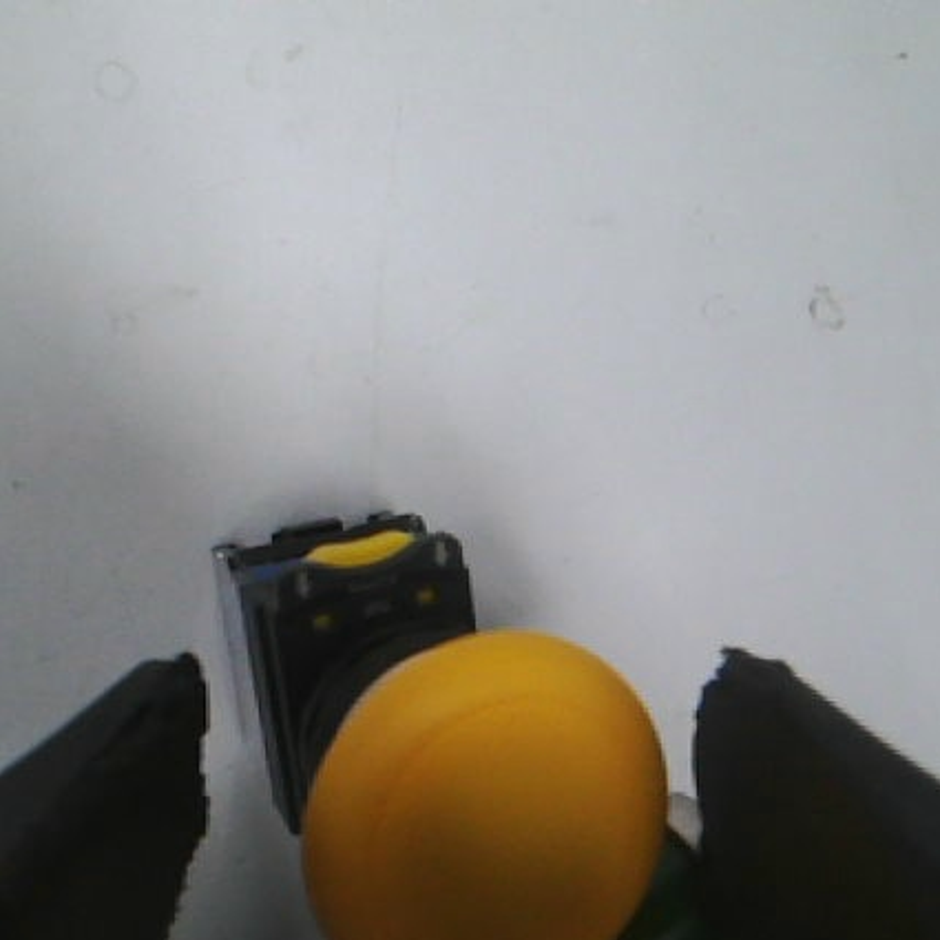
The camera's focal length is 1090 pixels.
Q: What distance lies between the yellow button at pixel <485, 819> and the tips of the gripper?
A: Around 1.1cm, I'd say.
